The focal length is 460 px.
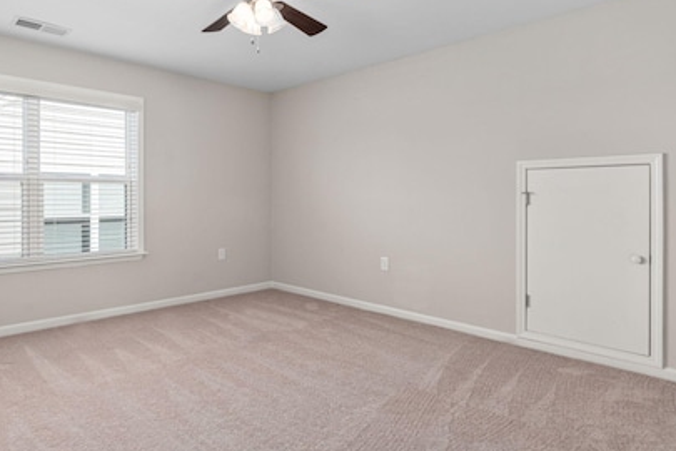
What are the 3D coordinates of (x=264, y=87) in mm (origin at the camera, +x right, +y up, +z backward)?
(-905, 1643, -5444)

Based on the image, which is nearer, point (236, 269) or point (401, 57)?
point (401, 57)

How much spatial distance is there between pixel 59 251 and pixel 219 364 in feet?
6.52

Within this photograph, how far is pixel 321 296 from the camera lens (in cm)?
527

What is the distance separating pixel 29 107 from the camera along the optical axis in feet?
11.9

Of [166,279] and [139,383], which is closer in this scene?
[139,383]

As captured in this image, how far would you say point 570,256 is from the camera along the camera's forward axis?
364 centimetres

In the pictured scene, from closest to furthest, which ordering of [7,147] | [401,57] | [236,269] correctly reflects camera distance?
[7,147] < [401,57] < [236,269]

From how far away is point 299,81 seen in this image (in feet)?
17.1

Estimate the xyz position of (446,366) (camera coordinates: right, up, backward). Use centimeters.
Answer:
(72, -98, -332)

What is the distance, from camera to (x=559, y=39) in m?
3.65

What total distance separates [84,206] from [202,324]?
5.21ft

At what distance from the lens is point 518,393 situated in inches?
115

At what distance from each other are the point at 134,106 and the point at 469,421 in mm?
3933

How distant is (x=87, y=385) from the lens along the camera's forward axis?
8.71ft

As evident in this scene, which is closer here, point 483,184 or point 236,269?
point 483,184

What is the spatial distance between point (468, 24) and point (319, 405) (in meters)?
2.99

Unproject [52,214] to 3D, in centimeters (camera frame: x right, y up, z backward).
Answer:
(-257, 10, -382)

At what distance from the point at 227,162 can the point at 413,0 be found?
2.81 m

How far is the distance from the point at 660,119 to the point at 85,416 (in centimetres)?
391

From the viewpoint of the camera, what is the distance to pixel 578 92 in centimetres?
359

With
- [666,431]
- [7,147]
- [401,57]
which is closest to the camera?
[666,431]

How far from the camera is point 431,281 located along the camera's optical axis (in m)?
4.40
